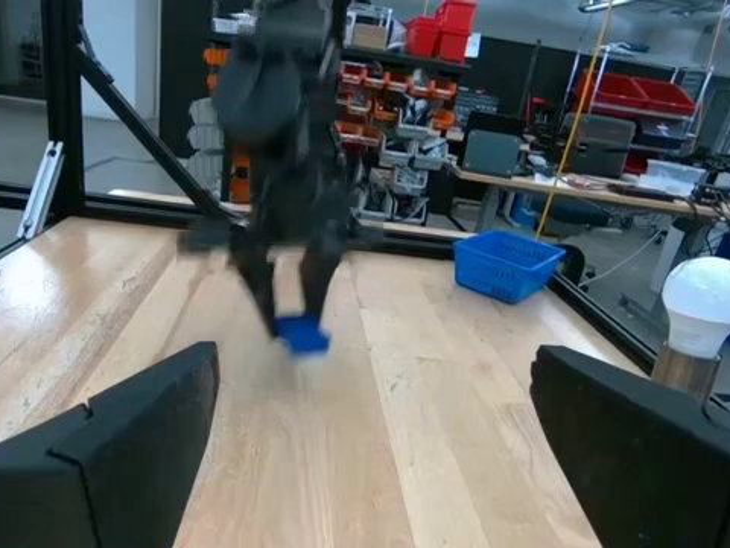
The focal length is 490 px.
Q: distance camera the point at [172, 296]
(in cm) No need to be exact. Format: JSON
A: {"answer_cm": 52}
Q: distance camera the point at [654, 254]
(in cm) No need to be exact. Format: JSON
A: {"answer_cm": 379}
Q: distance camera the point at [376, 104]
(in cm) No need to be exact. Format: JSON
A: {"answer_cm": 228}
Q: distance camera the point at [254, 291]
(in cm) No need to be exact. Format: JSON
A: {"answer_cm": 40}
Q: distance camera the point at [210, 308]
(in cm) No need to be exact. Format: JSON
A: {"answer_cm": 51}
